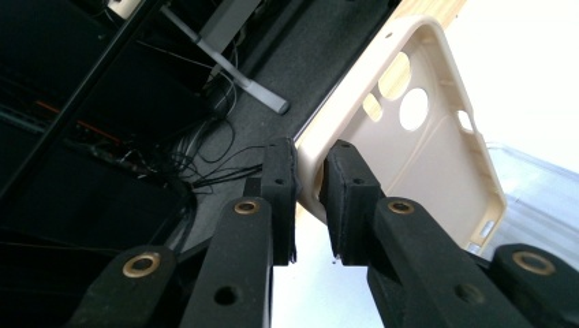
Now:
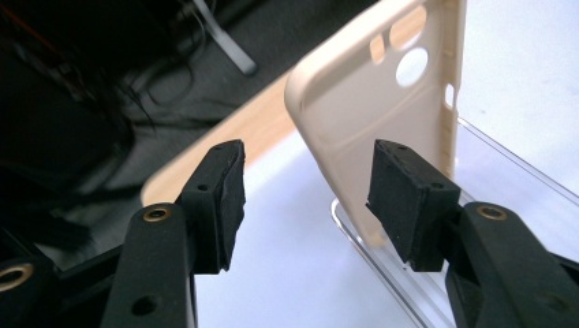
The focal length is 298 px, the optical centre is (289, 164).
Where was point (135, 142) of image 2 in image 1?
[198, 203]
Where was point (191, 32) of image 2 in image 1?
[223, 90]
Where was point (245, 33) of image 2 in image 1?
[270, 75]
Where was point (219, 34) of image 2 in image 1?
[247, 84]
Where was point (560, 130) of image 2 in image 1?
out of view
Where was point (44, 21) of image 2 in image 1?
[106, 120]
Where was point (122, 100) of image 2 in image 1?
[178, 169]
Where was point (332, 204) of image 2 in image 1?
hidden
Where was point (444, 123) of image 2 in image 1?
[471, 147]
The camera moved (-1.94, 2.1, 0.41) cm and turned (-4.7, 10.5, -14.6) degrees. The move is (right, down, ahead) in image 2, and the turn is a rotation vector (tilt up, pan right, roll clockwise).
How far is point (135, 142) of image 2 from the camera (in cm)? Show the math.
In image 1: (198, 203)
Lens distortion: small
Corrected for the turn = (198, 203) rotated by (4.7, -10.5, 14.6) degrees = (131, 147)
Shift in y = 147 - 142 = 5 px, too small to triangulate
Depth by eye ≈ 136.4 cm
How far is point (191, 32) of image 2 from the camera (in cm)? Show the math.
In image 1: (223, 90)
Lens distortion: small
Corrected for the turn = (223, 90) rotated by (4.7, -10.5, 14.6) degrees = (187, 36)
Shift in x = 187 - 191 = -4 px, too small to triangulate
Depth by eye ≈ 159.5 cm
